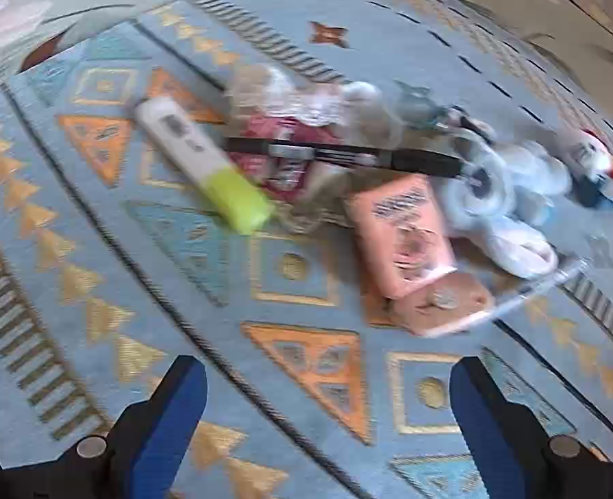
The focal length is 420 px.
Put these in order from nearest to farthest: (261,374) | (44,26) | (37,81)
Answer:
(261,374), (37,81), (44,26)

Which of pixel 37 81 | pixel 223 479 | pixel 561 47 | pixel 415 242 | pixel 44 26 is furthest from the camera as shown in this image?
pixel 561 47

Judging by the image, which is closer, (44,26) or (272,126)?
(272,126)

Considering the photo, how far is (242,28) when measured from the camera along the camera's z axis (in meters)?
0.331

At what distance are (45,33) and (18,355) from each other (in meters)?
0.303

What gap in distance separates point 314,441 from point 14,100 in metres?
0.312

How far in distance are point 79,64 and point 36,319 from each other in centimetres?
21.2

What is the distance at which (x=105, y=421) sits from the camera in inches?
6.57

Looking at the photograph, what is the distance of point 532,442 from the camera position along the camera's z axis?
71mm

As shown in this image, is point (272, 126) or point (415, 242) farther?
point (272, 126)

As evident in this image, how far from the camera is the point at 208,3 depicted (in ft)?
1.137

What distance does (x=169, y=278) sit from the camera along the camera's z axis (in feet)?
0.688

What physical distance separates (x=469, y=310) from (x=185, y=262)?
15.2cm

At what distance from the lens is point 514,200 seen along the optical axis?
0.223 m

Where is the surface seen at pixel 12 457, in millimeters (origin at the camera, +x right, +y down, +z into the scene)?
(-141, 98, 146)

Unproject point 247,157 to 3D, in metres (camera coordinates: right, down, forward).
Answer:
(-0.035, -0.054, 0.245)

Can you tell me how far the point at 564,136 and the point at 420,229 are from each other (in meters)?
0.207

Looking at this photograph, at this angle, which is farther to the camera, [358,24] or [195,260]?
[358,24]

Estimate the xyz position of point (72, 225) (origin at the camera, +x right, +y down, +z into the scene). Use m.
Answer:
(-0.132, -0.014, 0.213)

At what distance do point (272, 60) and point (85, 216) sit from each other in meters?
0.191

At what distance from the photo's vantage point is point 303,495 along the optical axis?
167 mm

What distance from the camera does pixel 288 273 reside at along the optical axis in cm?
22.2

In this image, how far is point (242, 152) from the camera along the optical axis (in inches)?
9.60
